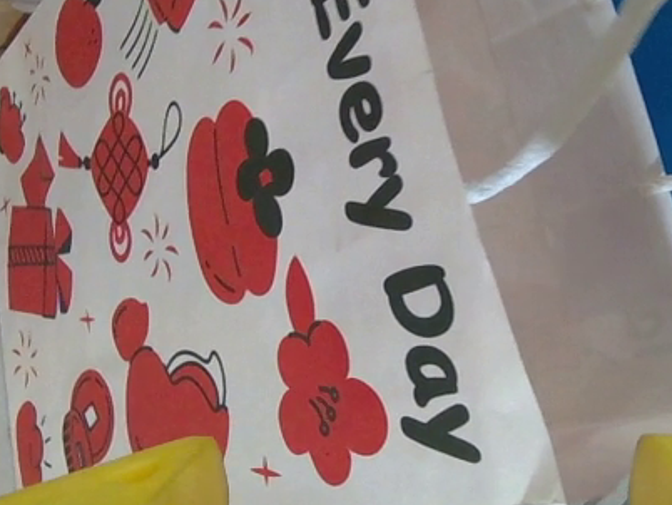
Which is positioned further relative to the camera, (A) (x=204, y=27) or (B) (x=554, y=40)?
(B) (x=554, y=40)

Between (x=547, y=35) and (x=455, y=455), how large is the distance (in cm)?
16.9

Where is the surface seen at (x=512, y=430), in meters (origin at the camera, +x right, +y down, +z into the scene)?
(0.033, 0.033, 0.121)

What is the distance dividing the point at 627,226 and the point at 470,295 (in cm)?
12.4

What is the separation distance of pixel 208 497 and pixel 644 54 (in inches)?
25.67

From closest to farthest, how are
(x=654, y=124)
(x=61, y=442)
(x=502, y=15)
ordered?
(x=502, y=15)
(x=61, y=442)
(x=654, y=124)

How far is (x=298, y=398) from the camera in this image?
6.45 inches

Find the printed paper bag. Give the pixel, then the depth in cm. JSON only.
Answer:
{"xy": [216, 176], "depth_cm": 18.3}

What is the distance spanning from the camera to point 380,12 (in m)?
0.137

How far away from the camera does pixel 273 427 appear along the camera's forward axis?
0.564 ft

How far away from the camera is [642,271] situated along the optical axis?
21.9 cm

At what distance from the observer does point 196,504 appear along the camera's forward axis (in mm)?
88

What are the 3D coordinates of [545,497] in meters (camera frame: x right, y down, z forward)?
(0.039, 0.045, 0.119)

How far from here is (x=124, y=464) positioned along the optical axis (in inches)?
3.46

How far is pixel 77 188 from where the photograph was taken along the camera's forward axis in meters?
0.251

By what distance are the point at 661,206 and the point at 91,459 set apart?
0.221 metres

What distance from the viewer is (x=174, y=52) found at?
0.642 feet

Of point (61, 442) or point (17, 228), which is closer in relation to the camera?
point (61, 442)
